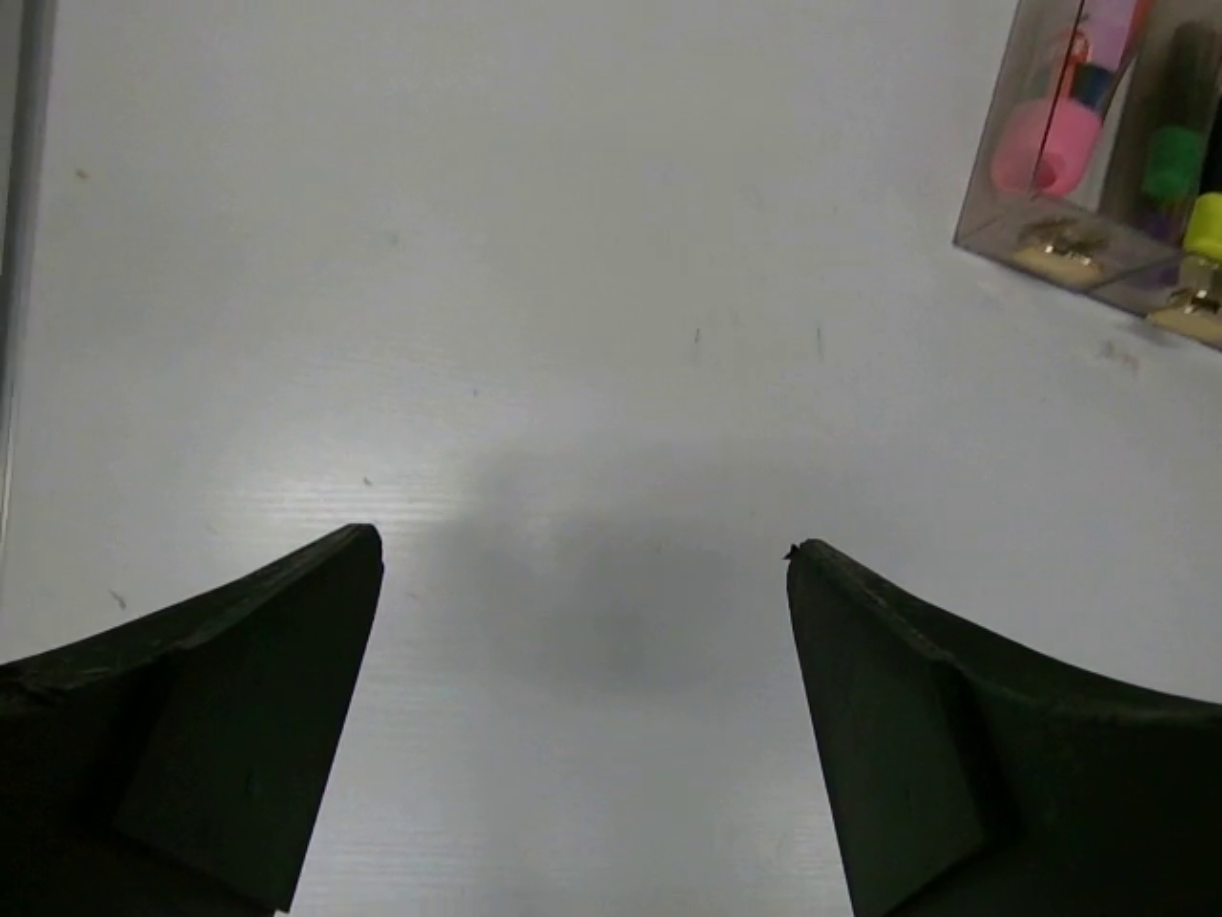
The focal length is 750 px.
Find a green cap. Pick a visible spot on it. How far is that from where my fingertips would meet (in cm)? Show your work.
Where the fingertips would meet: pixel (580, 549), depth ≈ 14.9 cm
Green cap: pixel (1177, 148), depth ≈ 38.2 cm
Forward = object depth − fingertip depth = 38.2 − 14.9 = 23.3 cm
Right of the fingertips ≈ 29.8 cm
Down from the fingertips ≈ -18.0 cm
Total distance = √(forward² + right² + down²) = √(23.3² + 29.8² + (-18.0)²) = 41.9 cm
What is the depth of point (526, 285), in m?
0.360
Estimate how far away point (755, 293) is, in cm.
37.7
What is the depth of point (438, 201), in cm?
35.6
